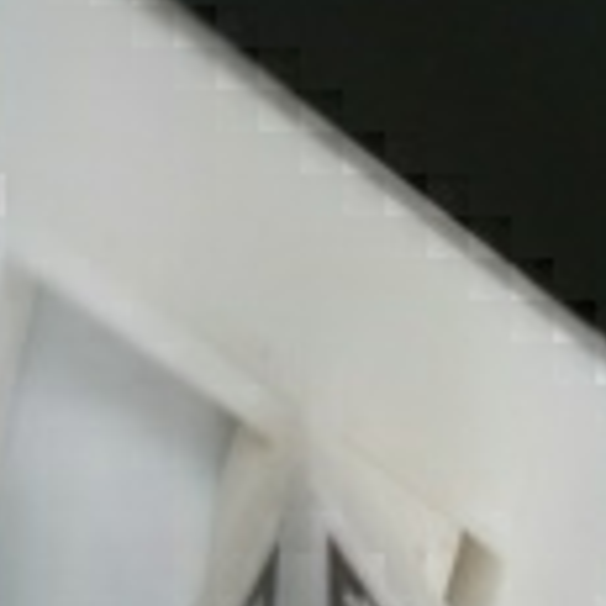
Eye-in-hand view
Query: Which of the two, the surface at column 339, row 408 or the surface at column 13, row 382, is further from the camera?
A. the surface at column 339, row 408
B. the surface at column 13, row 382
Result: B
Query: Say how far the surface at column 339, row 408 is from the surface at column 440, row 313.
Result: 1.5cm.
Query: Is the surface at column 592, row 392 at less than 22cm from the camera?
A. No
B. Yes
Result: B
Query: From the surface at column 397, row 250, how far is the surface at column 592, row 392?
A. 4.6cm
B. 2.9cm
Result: B
